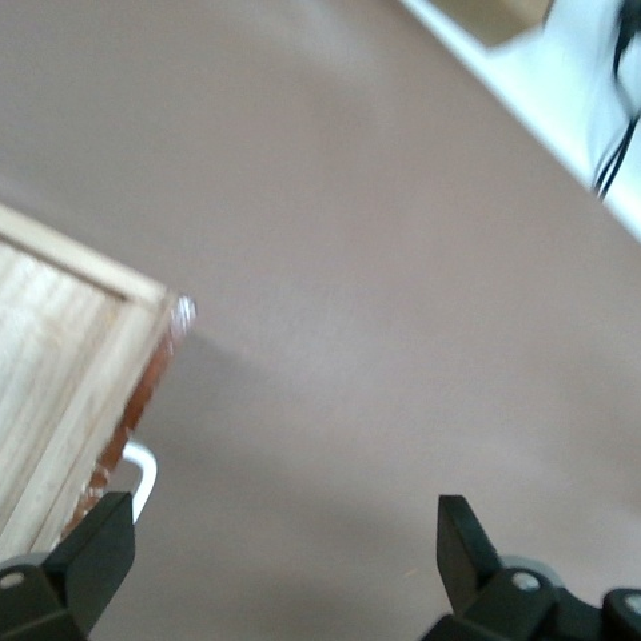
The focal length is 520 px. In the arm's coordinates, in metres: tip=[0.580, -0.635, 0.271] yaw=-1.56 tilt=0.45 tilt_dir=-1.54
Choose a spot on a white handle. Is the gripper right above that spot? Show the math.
White handle: pixel (136, 454)
Spot straight below the gripper: (156, 382)
Offset right in the picture ~ -0.018 m
Offset up in the picture ~ -0.058 m
Picture right, in the arm's axes = (cos(yaw), sin(yaw)) = (cos(-1.56), sin(-1.56)) = (0.011, -1.000)
Picture up, in the arm's axes = (-sin(yaw), cos(yaw)) = (1.000, 0.011)
Move = offset right * picture right + offset up * picture up = -0.018 * (0.011, -1.000) + (-0.058) * (1.000, 0.011) = (-0.058, 0.017) m
Target = tip + move = (0.580, -0.635) + (-0.058, 0.017) = (0.522, -0.618) m
Distance to move = sqrt((-0.058)**2 + 0.017**2) = 0.060 m
Lined up (within 0.02 m)? 0.060 >= 0.02, so no
